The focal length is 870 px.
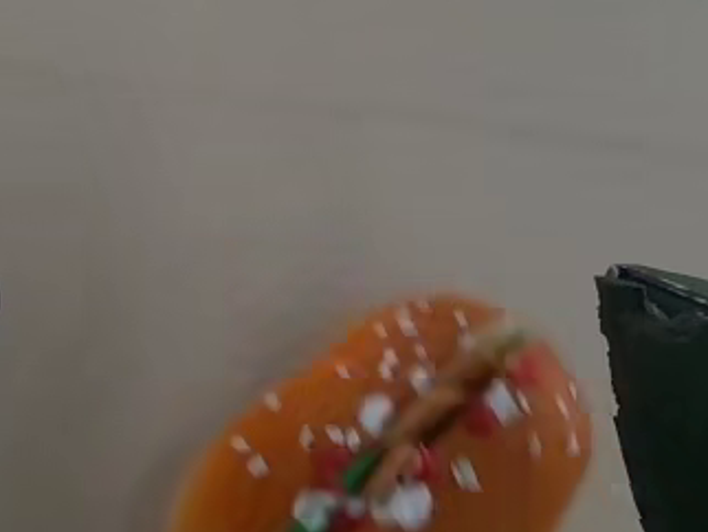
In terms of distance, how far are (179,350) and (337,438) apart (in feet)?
0.13

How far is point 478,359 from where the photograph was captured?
0.493ft

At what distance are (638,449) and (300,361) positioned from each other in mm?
88

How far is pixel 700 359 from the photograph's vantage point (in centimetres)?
8.5

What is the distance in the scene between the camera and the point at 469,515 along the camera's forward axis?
0.14 m

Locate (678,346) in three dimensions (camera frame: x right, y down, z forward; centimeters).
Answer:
(3.0, 0.7, 8.9)

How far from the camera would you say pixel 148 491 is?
0.471ft

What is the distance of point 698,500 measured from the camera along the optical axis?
8.5 centimetres

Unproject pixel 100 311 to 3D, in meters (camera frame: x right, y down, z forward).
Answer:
(-0.049, 0.009, 0.163)

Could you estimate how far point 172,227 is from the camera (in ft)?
0.61

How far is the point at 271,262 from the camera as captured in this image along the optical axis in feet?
0.62

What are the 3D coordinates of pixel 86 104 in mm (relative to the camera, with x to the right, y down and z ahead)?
(-65, -40, 205)

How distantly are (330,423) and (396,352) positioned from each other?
0.02 meters

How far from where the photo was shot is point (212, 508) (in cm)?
13.4

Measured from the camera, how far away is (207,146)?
0.680 feet
